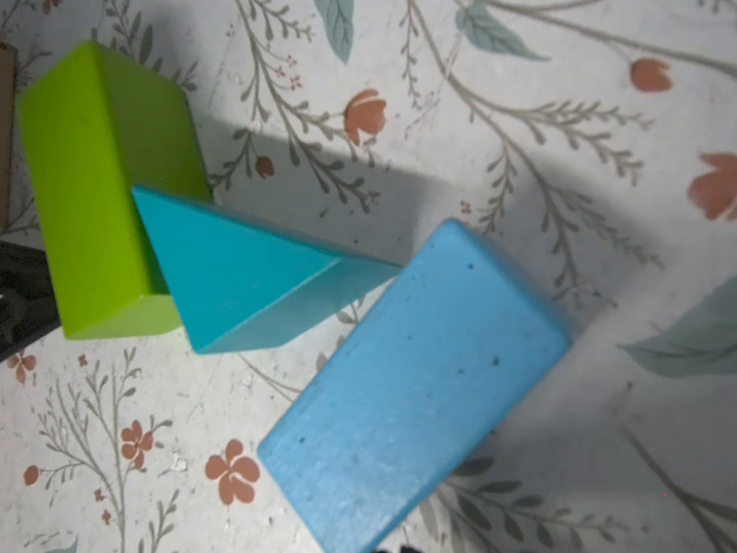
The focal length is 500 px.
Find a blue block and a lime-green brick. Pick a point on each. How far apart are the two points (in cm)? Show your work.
Blue block: at (461, 338), depth ~ 8.4 cm
Lime-green brick: at (106, 122), depth ~ 11.3 cm
Gap across the image ~ 8.8 cm
Depth gap = 11.3 - 8.4 = 2.9 cm
Total distance = sqrt(gap across the image**2 + depth gap**2) = sqrt(8.8**2 + 2.9**2) = 9.3 cm
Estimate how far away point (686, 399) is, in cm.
9.5
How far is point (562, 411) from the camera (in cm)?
10.3
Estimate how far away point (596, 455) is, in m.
0.101
